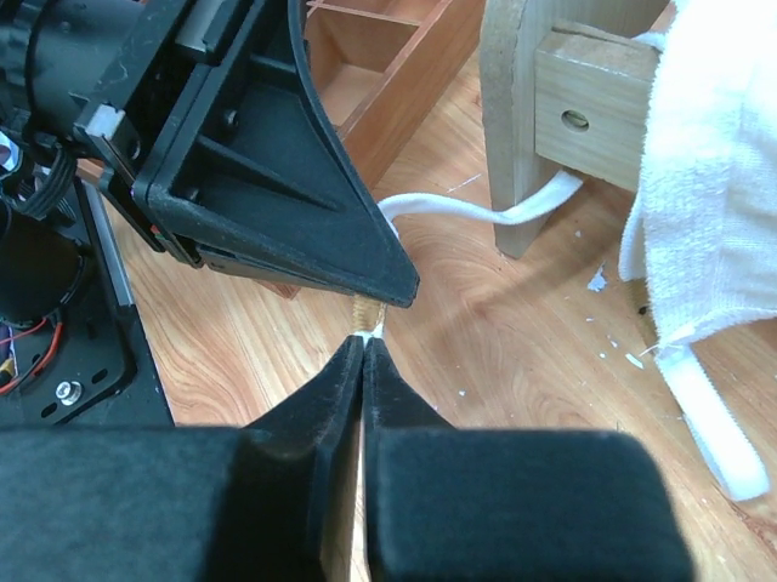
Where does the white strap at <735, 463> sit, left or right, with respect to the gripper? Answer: To line up with the white strap at <735, 463>, the gripper must shift right.
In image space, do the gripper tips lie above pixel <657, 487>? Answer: Yes.
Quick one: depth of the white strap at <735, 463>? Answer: Seen from the camera, the white strap at <735, 463> lies at a depth of 15.4 cm.
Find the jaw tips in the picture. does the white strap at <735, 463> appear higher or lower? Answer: The white strap at <735, 463> is lower in the picture.
